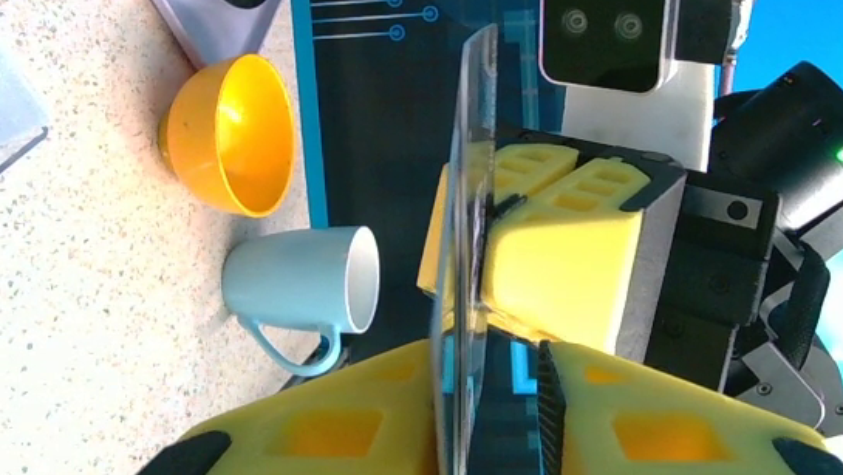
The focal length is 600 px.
Q1. To grab the yellow cup located at x=246, y=123, do I steer left or right?
A1. Left.

Q2. Left or right: where is the pale blue mug located at x=300, y=280 relative to the jaws?
A2. Left.

Q3. How far forward, along the gripper's axis, is the pale blue mug located at x=300, y=280 from the tips of the jaws (centimetres)?
A3. 28.3 centimeters.

Q4. How much reach is still needed along the approach axis to get level with the yellow cup located at x=246, y=123 (centimetres)?
A4. 33.3 centimeters.

